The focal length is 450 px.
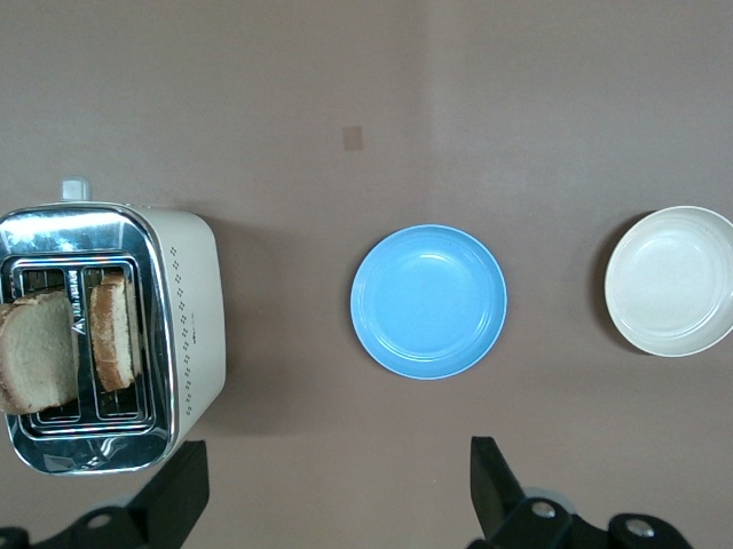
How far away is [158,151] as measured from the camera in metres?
0.55

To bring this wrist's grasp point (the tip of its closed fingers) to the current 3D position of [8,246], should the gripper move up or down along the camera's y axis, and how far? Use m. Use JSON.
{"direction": "up", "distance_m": 0.091}

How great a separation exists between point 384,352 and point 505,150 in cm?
30.2

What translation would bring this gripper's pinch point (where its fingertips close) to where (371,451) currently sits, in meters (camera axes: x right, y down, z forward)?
(0.012, 0.172, 0.438)

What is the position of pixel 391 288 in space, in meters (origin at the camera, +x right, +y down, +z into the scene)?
(0.027, 0.012, 0.571)

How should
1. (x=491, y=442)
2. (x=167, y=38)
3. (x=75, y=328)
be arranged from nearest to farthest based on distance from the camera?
(x=491, y=442), (x=75, y=328), (x=167, y=38)

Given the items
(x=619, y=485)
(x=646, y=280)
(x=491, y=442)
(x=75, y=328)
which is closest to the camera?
(x=491, y=442)

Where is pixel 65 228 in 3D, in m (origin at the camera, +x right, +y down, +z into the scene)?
(-0.262, -0.044, 0.379)

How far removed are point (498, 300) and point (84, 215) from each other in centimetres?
46.0

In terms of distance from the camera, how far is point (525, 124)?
1.842 feet

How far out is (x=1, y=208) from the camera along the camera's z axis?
547 millimetres

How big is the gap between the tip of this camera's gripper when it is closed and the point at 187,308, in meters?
0.32

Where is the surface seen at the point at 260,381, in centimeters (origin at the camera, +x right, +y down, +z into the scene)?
(-14.5, 13.5, 58.5)

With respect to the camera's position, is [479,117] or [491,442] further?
[479,117]

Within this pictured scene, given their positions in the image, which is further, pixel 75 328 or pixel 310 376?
pixel 310 376

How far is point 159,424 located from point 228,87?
1.295 feet

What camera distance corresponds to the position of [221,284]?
568mm

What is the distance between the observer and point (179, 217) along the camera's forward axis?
0.47 meters

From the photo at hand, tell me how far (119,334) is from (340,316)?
271 millimetres

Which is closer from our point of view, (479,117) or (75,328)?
(75,328)

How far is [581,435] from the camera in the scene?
61.2 centimetres

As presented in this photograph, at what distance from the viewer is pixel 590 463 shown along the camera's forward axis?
618 millimetres

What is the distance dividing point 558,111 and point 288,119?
342mm

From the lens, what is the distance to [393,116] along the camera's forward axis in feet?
1.82

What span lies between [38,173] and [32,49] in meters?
0.14

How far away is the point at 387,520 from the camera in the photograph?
0.61 metres

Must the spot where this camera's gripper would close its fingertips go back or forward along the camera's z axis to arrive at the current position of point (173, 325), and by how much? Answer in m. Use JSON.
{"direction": "forward", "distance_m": 0.240}
